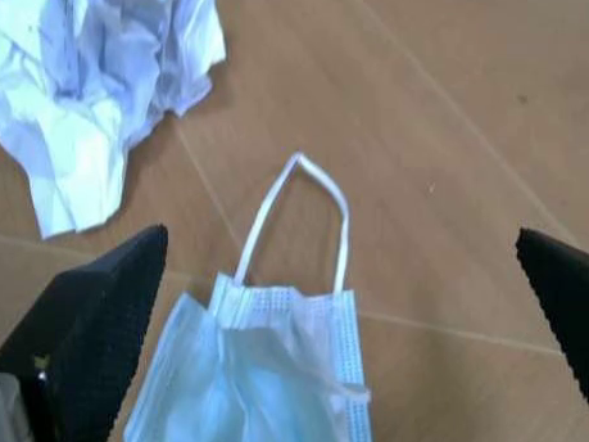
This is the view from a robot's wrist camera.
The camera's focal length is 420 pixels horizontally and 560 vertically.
camera to the light-blue face mask at (x=263, y=436) distance pls
In cm, please. Round it. Format: JSON Answer: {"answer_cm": 18}
So how far away from us is the surface at (x=427, y=71) in this picture, in cm? Round it. Format: JSON Answer: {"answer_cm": 28}
Report the depth value at the surface at (x=297, y=73). In cm, please. Round it. Format: JSON Answer: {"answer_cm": 29}
Find the distance between the surface at (x=349, y=303) and the camera. In cm, please. Round it. Format: JSON Answer: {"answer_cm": 22}
Depth estimate for the surface at (x=348, y=350), please. In cm, please. Round it. Format: JSON Answer: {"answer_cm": 21}
